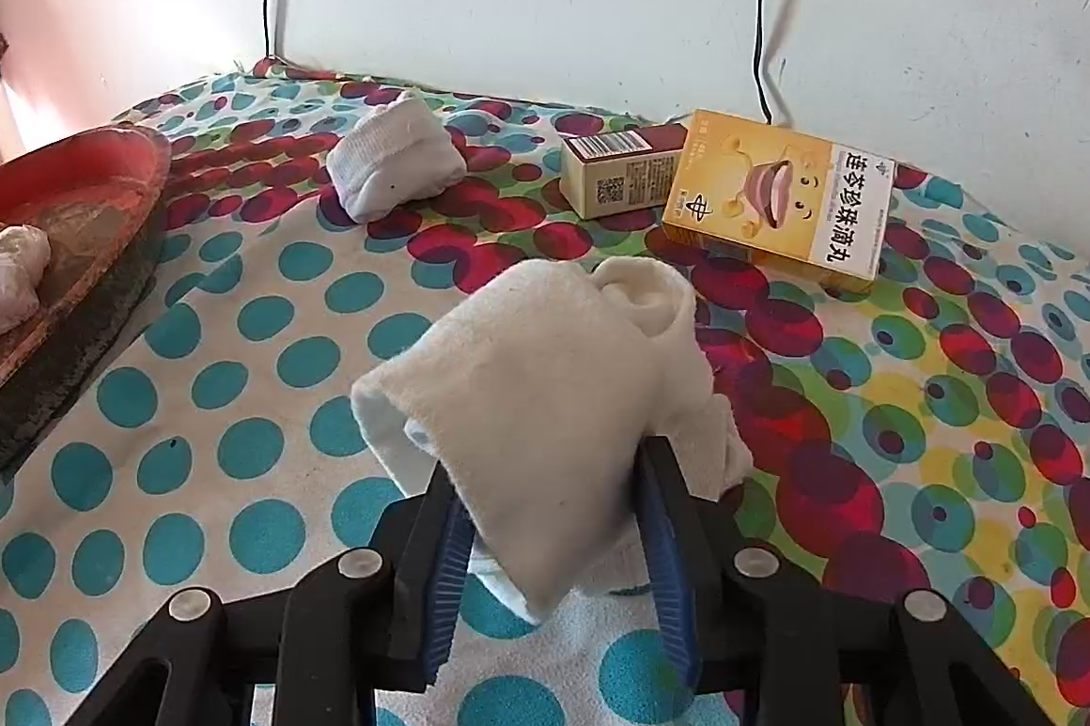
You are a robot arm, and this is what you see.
### in this photo, which way does the dotted cloth at (x=993, y=427) have to slide to end up at the white sock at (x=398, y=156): right or left?
left

### To get to the yellow box at (x=801, y=203) in this view, which way must the white sock slide, left or right?
right

### Robot gripper fingers open to 10 centimeters: is the white sock narrow enough to fit between them? (Y/N)
Y

